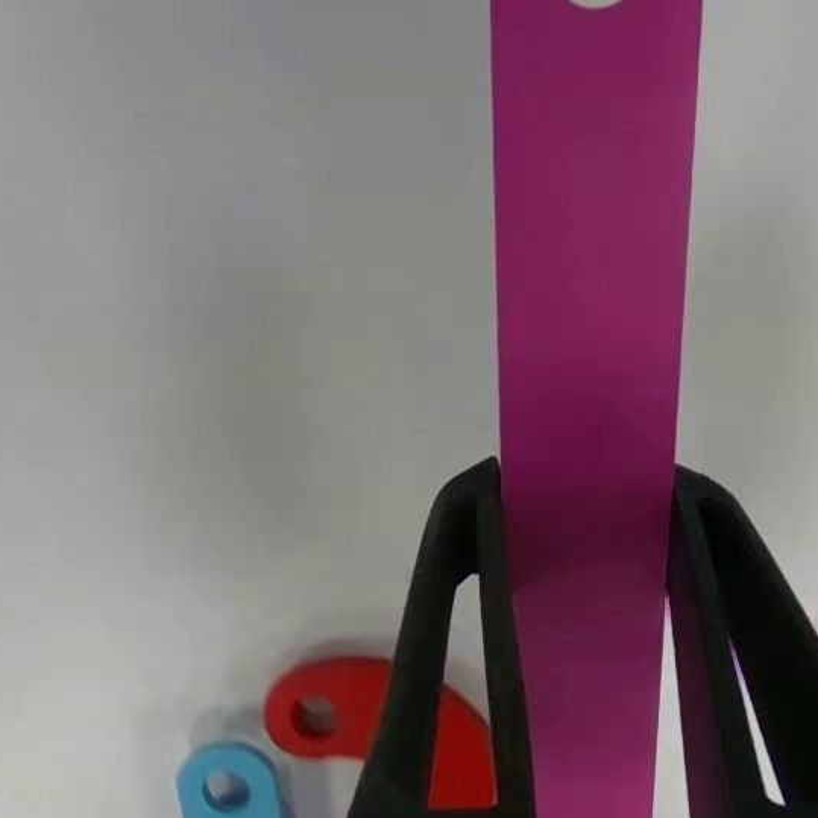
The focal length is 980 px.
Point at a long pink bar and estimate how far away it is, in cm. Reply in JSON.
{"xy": [595, 70], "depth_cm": 9.7}
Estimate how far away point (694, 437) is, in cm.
19.5
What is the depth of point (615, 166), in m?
0.10
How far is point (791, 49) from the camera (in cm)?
18.0
